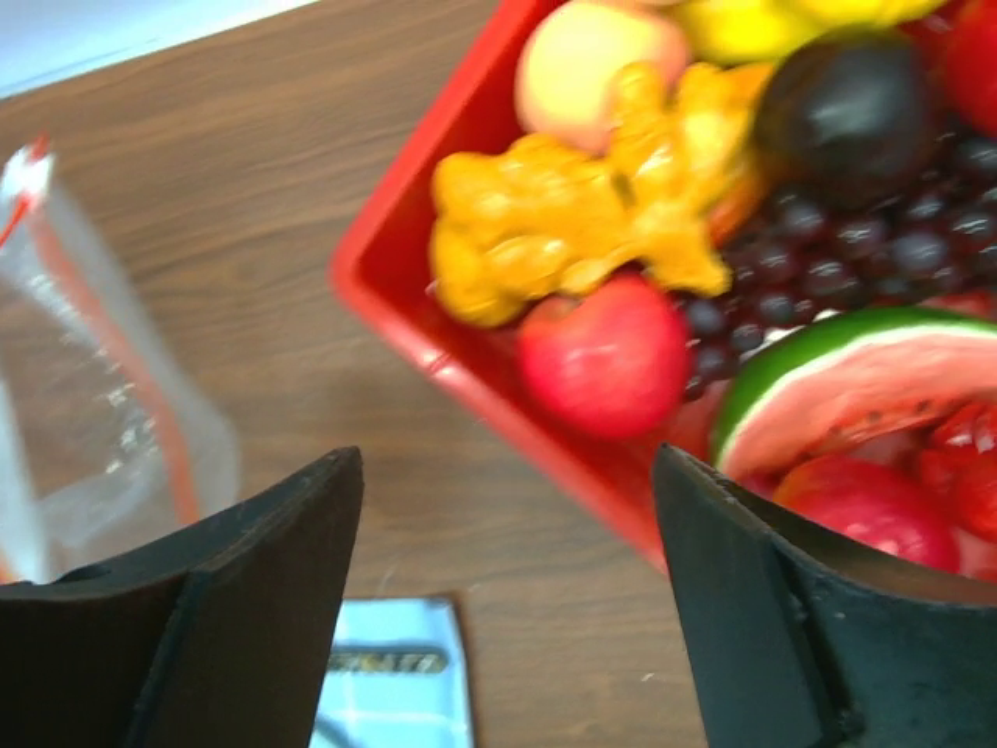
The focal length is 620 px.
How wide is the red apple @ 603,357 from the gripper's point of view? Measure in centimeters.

approximately 7.2 centimeters

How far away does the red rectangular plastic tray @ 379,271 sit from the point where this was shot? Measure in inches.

approximately 11.8 inches

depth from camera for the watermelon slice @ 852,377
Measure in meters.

approximately 0.266 meters

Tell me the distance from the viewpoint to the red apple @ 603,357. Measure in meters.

approximately 0.260 meters

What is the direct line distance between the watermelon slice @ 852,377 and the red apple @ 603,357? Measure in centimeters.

approximately 11.1 centimeters

